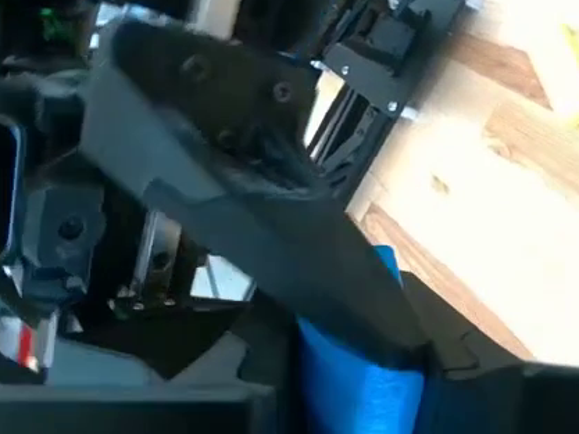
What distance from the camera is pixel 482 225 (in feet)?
1.127

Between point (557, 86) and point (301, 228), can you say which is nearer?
point (301, 228)

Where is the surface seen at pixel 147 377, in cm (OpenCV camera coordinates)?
(-3.3, 3.7, 10.3)

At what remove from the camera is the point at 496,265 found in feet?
1.073

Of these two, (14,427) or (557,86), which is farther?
(557,86)

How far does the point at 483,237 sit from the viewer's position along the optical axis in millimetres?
340

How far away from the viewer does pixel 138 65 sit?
88 mm

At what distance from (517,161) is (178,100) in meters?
0.301

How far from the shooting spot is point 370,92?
449mm

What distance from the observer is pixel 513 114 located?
1.113ft

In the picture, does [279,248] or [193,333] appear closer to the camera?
[279,248]

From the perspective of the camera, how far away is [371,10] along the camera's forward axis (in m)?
0.392

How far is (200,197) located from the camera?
8.1 centimetres

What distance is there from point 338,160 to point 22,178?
37.9 centimetres

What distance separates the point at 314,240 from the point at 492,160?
314 millimetres

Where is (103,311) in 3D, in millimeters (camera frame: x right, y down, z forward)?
(-51, 26, 122)

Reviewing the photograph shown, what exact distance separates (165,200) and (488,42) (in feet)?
1.212
